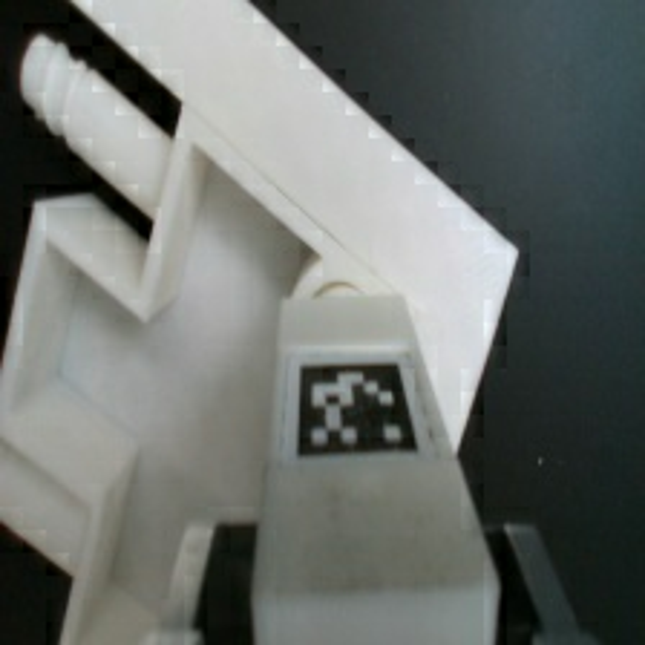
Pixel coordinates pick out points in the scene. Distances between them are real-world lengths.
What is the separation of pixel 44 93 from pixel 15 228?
3.8 centimetres

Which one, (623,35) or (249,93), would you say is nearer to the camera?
(249,93)

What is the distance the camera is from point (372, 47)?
149 millimetres

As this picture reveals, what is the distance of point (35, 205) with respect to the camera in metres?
0.127

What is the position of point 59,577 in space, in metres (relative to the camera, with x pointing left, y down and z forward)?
(0.098, 0.054, 0.167)

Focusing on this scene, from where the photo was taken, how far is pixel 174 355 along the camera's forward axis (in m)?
0.156

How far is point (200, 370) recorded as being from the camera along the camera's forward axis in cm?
15.7

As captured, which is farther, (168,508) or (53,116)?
(168,508)

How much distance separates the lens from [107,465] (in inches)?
5.67

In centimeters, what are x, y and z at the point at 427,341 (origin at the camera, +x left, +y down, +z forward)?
(-2.8, 0.4, 12.7)

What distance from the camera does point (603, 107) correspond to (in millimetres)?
151

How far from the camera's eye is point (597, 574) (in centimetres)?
16.6

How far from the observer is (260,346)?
156 mm

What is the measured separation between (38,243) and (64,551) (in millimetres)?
55

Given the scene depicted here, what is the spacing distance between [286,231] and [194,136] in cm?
3.8

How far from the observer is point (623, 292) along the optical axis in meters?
0.156

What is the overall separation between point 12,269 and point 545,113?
18.1 cm

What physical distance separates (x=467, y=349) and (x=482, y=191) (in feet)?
0.134

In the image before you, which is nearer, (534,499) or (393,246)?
(393,246)

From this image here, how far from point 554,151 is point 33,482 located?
0.176 metres

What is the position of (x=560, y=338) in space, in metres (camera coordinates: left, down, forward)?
(-0.081, 0.004, 0.158)
